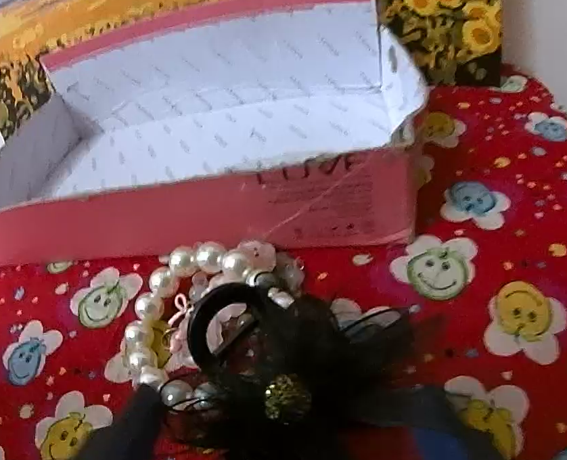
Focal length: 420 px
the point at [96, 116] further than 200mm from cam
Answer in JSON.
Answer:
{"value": true}
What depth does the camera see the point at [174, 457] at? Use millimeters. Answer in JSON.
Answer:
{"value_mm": 133}
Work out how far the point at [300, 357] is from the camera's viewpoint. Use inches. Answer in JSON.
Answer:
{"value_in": 4.5}
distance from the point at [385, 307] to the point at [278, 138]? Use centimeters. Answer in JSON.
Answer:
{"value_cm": 14.8}
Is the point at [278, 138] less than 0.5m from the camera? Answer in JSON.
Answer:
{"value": true}
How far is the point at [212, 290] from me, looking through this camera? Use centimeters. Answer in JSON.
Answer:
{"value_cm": 13.0}
